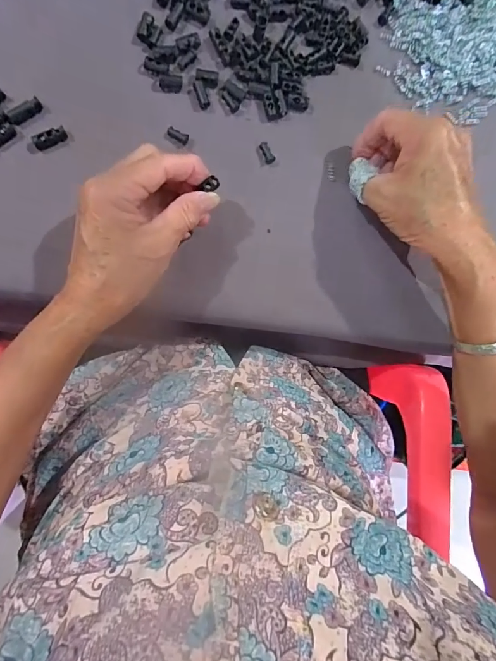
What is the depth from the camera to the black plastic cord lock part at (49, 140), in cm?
28.5
